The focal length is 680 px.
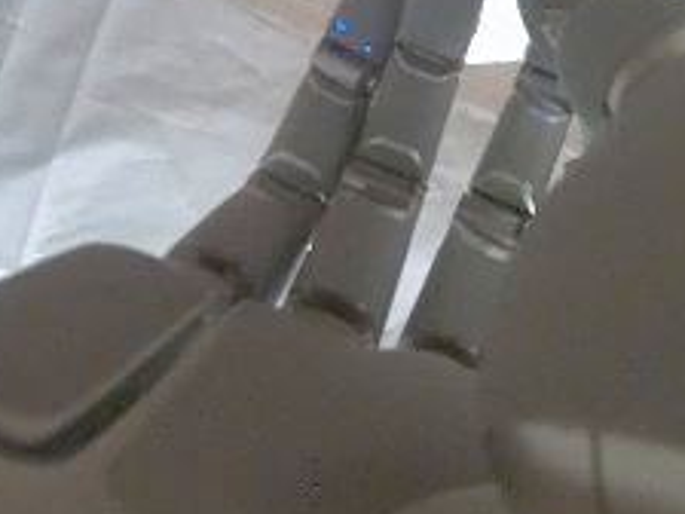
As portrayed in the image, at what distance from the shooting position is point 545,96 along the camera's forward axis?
122mm

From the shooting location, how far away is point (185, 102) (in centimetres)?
58.1

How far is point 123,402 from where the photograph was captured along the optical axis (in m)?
0.07

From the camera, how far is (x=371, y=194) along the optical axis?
111 millimetres

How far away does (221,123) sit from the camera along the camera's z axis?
1.927ft

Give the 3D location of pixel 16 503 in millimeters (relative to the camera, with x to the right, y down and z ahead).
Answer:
(-24, 17, 60)

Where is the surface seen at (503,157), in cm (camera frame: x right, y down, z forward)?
(3.0, -1.7, 12.1)

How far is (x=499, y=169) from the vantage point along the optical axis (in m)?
0.12

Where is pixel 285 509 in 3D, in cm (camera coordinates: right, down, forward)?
(-0.4, 1.9, 6.1)

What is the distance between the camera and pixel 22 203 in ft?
1.89

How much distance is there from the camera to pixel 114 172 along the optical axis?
57.8 cm

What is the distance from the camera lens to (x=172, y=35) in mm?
574
